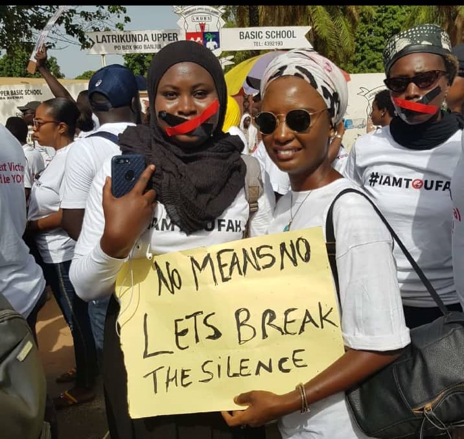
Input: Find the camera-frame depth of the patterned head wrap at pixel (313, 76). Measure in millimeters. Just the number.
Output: 1557
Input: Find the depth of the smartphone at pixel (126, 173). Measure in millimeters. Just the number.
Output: 1573
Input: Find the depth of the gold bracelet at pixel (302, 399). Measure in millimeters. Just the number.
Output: 1489
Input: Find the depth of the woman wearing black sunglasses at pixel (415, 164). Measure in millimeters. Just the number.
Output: 2076
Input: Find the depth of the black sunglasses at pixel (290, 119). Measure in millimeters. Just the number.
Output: 1556
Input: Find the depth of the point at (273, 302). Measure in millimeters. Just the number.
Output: 1542
